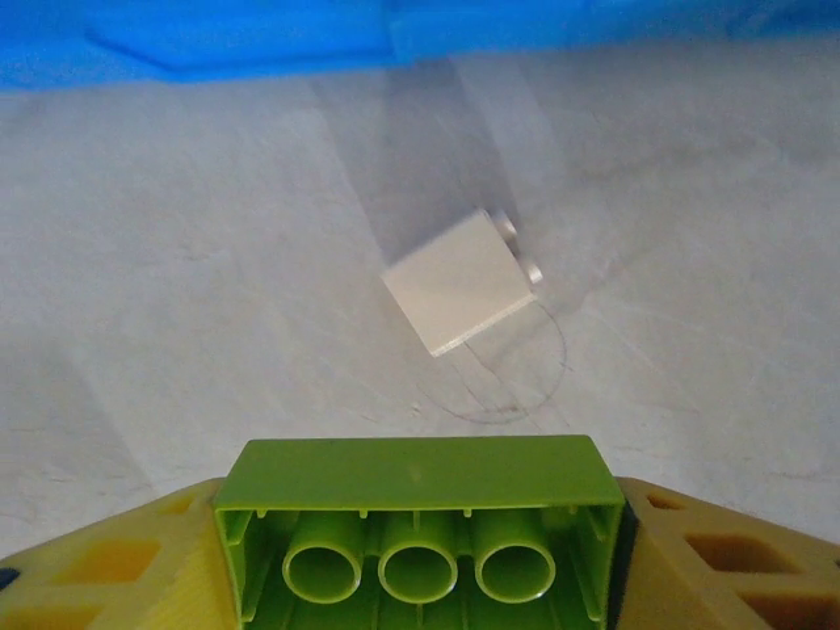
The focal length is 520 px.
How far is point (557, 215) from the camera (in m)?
0.167
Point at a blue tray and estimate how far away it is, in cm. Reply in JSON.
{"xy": [57, 42], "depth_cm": 12.1}
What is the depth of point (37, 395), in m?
0.206
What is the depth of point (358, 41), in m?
0.130
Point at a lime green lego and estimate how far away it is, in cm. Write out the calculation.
Position in the image: (439, 532)
Edge pixels: (221, 532), (616, 532)
Size in the image = 616 - 221 = 395 px
Actual size ~ 6.2 cm
Distance from the camera = focal length * actual size / size in the image = 520 * 6.2 / 395 = 8.2 cm
